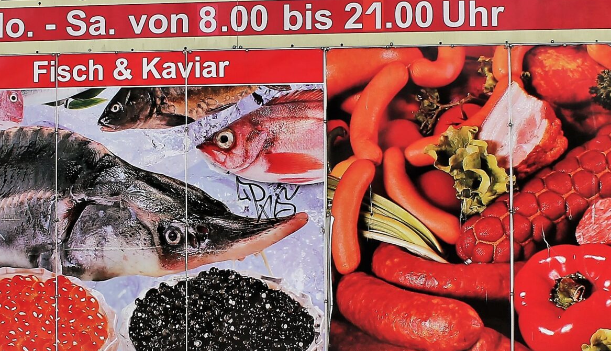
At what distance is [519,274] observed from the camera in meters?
7.38

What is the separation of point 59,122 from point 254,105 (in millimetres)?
1497

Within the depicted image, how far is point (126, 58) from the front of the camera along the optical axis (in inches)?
299

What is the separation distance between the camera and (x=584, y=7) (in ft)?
24.5

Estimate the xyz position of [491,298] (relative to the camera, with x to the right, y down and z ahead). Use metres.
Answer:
(1.32, 0.88, 7.38)

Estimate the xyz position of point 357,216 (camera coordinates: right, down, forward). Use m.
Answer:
(0.38, 0.30, 7.43)

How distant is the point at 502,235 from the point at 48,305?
341cm

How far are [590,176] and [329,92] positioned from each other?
6.39 ft

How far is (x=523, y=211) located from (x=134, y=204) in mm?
2842

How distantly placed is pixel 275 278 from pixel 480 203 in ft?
5.19

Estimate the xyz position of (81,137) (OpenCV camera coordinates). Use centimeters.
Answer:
(-169, -29, 758)

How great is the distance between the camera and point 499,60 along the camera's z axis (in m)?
7.43

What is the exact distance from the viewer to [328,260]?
7438mm

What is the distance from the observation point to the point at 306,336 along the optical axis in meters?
7.46

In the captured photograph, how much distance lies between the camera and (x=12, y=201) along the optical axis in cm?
765

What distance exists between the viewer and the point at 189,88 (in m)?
7.53

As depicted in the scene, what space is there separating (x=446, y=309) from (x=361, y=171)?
1158 millimetres

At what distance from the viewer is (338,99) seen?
24.5ft
